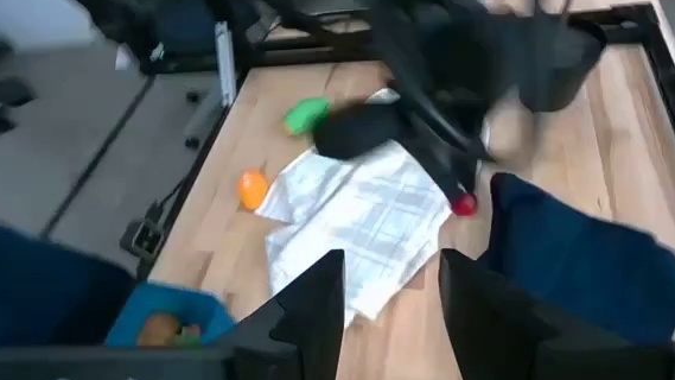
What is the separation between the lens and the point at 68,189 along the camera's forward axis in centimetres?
221.8

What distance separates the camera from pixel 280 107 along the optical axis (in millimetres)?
742

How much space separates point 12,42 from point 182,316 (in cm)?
406.6

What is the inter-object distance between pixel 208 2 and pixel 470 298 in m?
0.803

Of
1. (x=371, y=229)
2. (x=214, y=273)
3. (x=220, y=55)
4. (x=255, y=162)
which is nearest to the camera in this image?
(x=371, y=229)

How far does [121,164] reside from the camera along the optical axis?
7.331 feet

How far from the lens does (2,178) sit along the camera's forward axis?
2429 millimetres

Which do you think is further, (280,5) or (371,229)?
(280,5)

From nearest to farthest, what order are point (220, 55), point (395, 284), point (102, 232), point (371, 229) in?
point (395, 284), point (371, 229), point (220, 55), point (102, 232)

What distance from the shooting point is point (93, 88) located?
282.6 cm

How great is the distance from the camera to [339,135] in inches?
9.22

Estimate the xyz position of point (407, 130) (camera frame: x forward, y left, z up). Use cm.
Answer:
(24.9, -4.6, 3.9)

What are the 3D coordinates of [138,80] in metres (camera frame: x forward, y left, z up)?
(2.735, 1.368, 0.755)

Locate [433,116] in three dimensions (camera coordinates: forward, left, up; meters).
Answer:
(0.247, -0.062, 0.047)

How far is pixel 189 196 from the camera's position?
2.177 ft

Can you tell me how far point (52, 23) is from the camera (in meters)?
3.172

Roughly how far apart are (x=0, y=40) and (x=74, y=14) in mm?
856

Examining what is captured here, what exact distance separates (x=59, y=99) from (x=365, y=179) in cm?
311.2

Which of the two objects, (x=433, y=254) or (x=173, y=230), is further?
(x=173, y=230)

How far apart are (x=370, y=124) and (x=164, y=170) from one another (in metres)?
2.100

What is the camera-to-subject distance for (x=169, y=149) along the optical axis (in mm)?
2203

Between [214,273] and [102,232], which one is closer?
[214,273]

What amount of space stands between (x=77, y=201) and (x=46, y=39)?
200.8cm
